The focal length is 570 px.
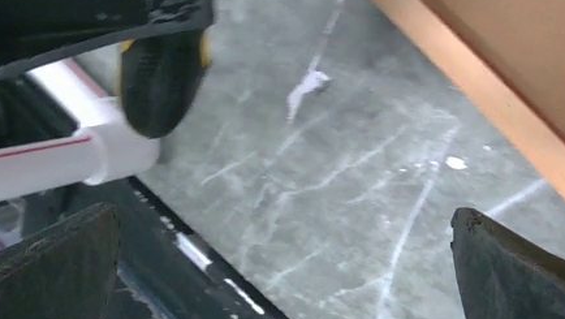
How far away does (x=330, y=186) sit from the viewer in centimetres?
28.7

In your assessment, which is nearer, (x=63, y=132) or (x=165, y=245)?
(x=165, y=245)

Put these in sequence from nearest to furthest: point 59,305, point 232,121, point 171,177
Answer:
point 59,305 → point 232,121 → point 171,177

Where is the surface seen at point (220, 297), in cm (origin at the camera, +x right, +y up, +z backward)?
(-3.8, -8.5, -35.4)

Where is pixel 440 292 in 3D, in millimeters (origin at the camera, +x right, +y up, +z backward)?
(74, -62, -261)

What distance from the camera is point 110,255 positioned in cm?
14.6

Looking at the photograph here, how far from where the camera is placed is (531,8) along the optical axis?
0.20 metres

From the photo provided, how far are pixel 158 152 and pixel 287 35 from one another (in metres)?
0.12

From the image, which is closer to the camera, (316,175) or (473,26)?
(473,26)

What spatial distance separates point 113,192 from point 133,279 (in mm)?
62

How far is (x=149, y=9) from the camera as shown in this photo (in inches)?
6.16

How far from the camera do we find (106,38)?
16.1 centimetres

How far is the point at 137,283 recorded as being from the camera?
39.8 cm

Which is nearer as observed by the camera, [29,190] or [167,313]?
[29,190]

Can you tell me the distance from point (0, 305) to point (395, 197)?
0.652 feet

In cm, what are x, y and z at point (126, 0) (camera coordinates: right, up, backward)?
(-4.2, 4.3, -15.4)

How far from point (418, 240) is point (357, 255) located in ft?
0.12

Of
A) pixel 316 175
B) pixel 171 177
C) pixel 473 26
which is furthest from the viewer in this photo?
pixel 171 177

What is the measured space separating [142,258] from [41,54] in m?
0.25

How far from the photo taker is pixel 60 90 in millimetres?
365

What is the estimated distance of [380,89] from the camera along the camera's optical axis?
259 millimetres

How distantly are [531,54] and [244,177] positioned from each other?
0.17 metres

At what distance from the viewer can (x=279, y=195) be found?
0.31 m
